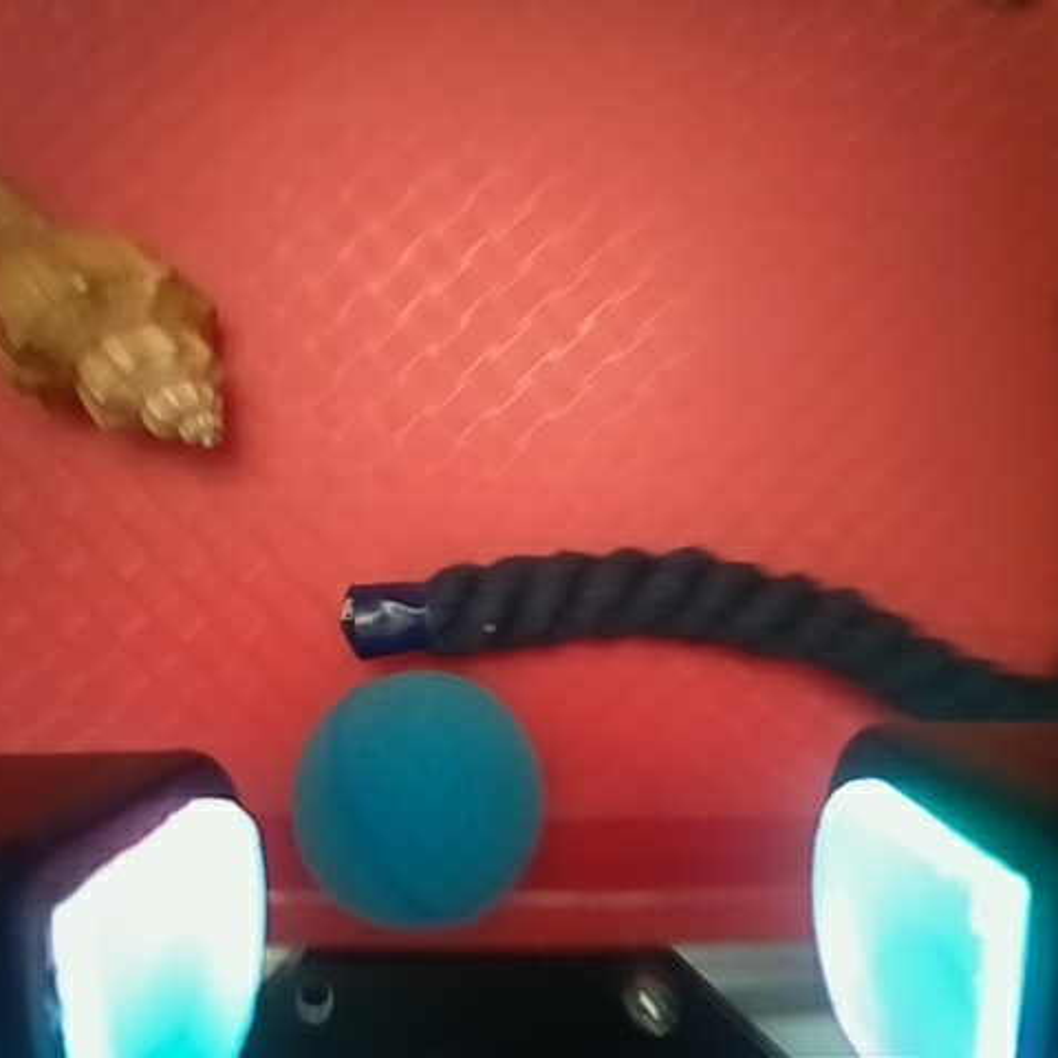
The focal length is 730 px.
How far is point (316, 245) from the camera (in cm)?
13.9
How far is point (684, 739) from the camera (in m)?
0.144
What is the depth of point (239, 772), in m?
0.140
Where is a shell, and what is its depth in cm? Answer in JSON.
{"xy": [95, 320], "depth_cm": 11.2}
